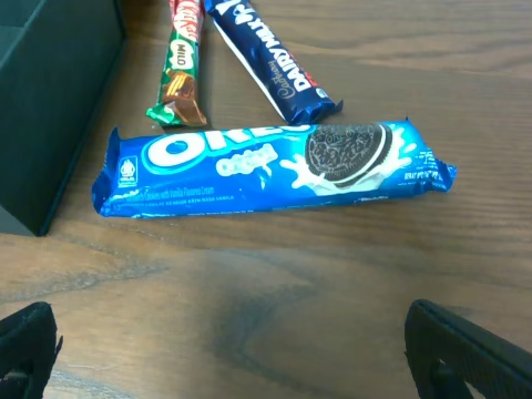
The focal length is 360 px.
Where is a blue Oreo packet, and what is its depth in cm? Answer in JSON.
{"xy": [267, 166], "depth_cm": 18.4}
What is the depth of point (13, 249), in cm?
19.9
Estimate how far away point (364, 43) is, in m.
0.29
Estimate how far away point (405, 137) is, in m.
0.18
